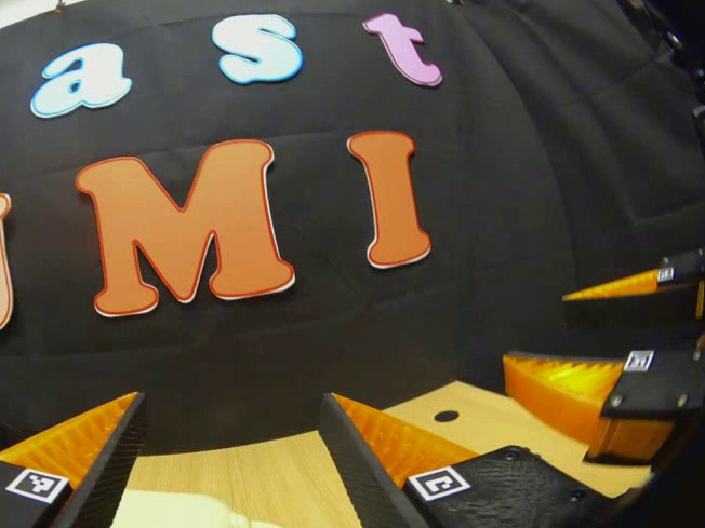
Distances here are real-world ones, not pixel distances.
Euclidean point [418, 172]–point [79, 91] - 0.783 metres
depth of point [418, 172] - 0.738 metres
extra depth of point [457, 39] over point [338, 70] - 0.130 metres
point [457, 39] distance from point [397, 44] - 0.242 metres
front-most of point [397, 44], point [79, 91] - point [79, 91]
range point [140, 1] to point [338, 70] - 0.586 metres
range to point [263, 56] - 0.626 metres
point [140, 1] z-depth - 0.512 metres
